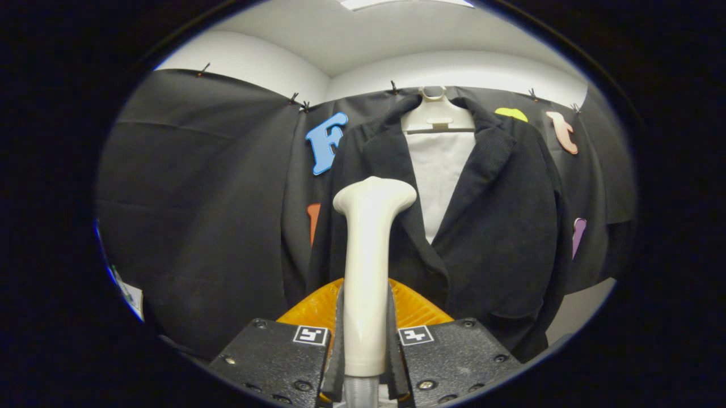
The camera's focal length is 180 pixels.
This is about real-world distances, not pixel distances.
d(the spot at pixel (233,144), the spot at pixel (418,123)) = 71.4cm
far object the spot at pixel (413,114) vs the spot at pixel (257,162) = the spot at pixel (257,162)
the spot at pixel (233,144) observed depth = 56.0cm
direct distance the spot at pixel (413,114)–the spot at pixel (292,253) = 80.4cm
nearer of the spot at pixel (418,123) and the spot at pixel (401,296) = the spot at pixel (401,296)
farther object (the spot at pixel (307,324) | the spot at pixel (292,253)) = the spot at pixel (292,253)
